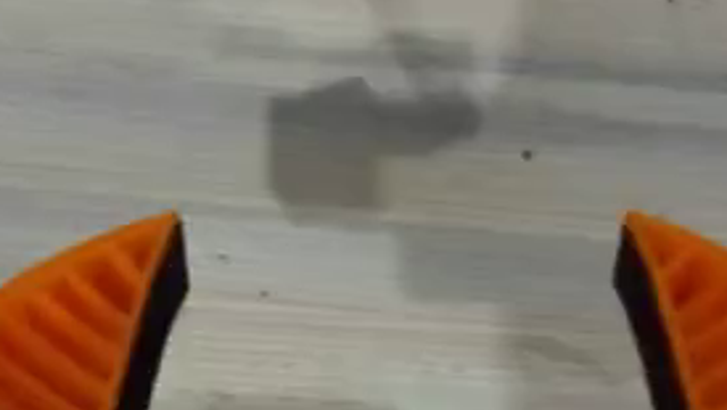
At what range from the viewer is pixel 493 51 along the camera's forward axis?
0.331 meters

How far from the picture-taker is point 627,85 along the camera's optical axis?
1.088 feet

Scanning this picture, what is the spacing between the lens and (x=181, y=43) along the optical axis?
337 mm

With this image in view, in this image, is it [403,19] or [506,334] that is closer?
[403,19]

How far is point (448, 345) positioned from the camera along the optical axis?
1.200 ft

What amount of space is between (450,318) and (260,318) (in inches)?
2.82

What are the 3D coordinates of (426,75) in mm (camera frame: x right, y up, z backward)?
(22, 45, -335)

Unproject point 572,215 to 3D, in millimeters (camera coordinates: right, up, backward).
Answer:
(75, -4, -347)

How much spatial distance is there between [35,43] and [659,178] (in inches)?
8.86

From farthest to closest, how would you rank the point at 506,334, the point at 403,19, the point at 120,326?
1. the point at 506,334
2. the point at 403,19
3. the point at 120,326

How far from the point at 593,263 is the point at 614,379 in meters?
0.048

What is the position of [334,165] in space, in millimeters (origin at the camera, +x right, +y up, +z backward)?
(-10, 14, -347)

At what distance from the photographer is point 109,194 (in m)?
0.356

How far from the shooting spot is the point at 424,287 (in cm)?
35.9

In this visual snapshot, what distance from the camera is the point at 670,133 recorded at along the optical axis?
33.6 centimetres

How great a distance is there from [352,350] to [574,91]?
12.7 centimetres

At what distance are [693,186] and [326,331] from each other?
0.144 m

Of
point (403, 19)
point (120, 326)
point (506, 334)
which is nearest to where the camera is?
point (120, 326)

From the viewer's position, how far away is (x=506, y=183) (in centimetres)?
34.5

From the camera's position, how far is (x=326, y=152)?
13.62 inches

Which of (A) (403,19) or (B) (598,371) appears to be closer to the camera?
(A) (403,19)
